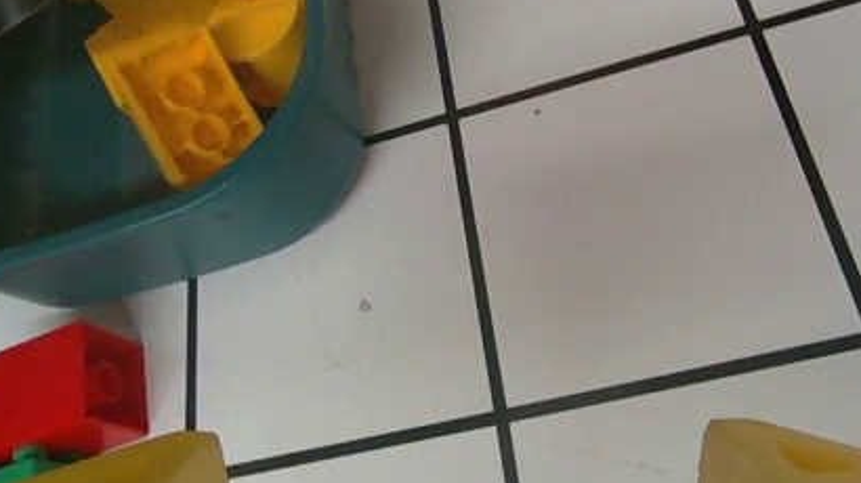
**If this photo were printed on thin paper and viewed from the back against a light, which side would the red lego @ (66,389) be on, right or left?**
right

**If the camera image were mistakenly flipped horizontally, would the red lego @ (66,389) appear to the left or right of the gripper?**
right

